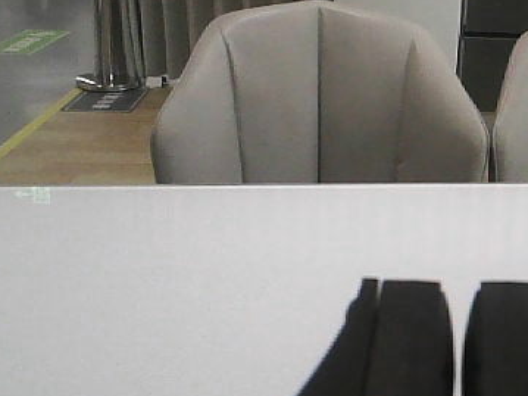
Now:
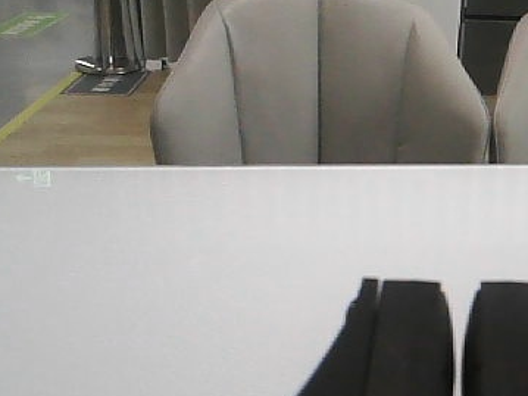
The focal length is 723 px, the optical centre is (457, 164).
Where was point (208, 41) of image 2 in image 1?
[209, 60]
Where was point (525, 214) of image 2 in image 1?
[525, 232]
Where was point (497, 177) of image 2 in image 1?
[497, 195]
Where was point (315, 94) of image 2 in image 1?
[315, 113]
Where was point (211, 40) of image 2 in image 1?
[211, 59]
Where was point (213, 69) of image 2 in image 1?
[214, 88]
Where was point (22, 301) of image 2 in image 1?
[22, 321]
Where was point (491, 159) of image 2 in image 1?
[491, 177]
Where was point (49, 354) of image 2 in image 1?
[48, 374]
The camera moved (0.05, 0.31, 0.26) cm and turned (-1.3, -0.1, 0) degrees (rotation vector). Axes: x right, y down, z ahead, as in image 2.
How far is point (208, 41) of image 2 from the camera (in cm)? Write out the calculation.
In image 1: (209, 60)
Lens distortion: small
Corrected for the turn = (209, 60) rotated by (1.3, 0.1, 0) degrees = (210, 43)
Parallax in x = 210 - 208 = 2 px, too small to triangulate
Depth ≈ 104.9 cm
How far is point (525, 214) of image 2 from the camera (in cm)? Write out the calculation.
In image 1: (525, 232)
Lens distortion: small
Corrected for the turn = (525, 232) rotated by (1.3, 0.1, 0) degrees = (526, 215)
Parallax in x = 526 - 525 = 1 px, too small to triangulate
Depth ≈ 80.2 cm
